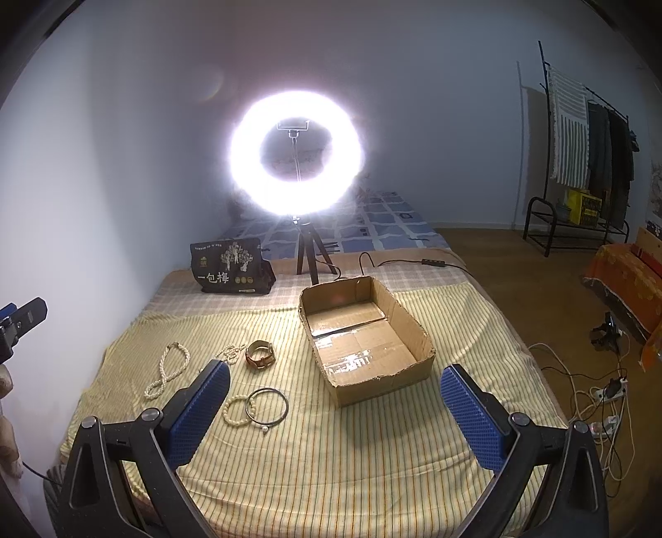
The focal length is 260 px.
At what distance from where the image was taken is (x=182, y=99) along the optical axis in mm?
718

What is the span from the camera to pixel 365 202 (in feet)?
4.69

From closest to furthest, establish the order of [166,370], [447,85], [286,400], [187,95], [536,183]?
1. [286,400]
2. [166,370]
3. [187,95]
4. [447,85]
5. [536,183]

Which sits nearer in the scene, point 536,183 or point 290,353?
point 290,353

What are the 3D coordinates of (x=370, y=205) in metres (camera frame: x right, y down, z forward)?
(0.212, -0.470, 1.388)

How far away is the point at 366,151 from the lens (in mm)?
1608

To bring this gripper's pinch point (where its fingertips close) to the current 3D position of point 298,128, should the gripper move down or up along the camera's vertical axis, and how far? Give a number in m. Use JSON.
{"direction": "up", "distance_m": 0.370}

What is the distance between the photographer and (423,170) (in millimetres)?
1672

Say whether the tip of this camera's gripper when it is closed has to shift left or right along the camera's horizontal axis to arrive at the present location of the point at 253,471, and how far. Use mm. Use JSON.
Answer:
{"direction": "left", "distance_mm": 111}

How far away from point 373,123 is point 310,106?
53.05 inches

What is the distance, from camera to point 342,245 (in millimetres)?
918

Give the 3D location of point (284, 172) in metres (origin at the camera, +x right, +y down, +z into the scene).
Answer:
(-0.110, -0.260, 0.529)

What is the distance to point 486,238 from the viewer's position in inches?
67.06

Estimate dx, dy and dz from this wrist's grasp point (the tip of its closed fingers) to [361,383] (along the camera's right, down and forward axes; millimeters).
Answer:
(37, 89, 190)

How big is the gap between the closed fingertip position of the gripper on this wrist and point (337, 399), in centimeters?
23.7

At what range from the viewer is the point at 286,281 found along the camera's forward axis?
0.70m

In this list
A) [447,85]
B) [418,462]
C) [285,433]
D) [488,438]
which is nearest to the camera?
[488,438]

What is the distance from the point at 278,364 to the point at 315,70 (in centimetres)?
179.9

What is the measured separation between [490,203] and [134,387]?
2403mm

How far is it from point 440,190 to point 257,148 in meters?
1.67

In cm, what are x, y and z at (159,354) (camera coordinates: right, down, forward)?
(-39.1, 15.1, 46.4)

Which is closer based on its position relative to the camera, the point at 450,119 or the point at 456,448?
the point at 456,448

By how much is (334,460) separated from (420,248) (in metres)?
0.73

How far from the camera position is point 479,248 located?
5.169ft

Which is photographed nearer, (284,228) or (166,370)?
(166,370)

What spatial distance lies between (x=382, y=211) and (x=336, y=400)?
1.11 m

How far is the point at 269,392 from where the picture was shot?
38.8 cm
